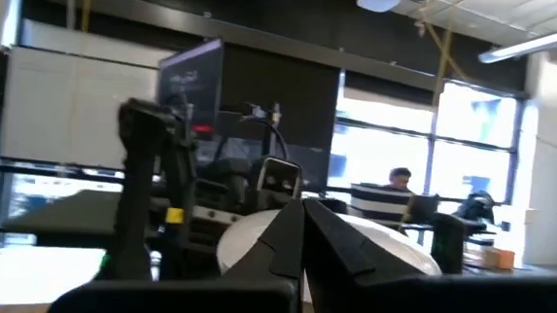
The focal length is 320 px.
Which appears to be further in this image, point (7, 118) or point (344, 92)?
point (344, 92)

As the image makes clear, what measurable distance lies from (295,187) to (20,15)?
3.071 m

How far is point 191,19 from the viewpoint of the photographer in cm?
280.1

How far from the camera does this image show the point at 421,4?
3.248 metres

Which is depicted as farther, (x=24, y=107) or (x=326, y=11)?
(x=326, y=11)

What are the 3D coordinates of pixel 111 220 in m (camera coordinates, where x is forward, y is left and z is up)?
(0.883, 0.475, -0.181)

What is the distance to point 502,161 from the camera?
3834mm

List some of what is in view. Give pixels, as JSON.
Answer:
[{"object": "globe", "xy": [248, 240]}]

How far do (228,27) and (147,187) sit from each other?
8.951 ft

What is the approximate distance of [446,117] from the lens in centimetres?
369.7

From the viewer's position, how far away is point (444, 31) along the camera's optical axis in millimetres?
3601

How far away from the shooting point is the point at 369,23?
10.969 feet

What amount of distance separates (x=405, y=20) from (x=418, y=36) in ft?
0.745

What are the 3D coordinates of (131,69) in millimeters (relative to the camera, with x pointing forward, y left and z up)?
(2531, 1191, 706)

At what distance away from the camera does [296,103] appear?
10.408 feet

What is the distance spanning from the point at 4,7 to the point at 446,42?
4149 mm

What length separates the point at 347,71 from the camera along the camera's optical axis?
3.356 meters

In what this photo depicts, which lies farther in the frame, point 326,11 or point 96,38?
point 326,11
